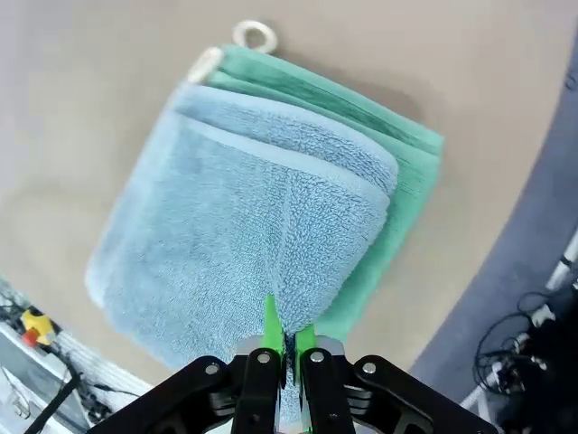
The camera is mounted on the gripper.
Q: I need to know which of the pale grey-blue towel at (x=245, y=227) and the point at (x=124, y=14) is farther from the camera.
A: The point at (x=124, y=14).
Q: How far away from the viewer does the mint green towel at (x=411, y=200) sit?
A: 0.190 metres.
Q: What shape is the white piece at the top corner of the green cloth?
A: It is a round ring with a hole in the middle.
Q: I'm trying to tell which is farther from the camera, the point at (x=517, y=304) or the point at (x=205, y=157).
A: The point at (x=517, y=304).
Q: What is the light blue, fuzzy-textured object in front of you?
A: It is a folded towel.
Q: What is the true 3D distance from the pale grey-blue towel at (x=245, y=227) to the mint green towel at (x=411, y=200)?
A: 0.101 metres.
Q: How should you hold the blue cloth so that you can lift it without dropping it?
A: Pinch its edge firmly, then lift slowly.
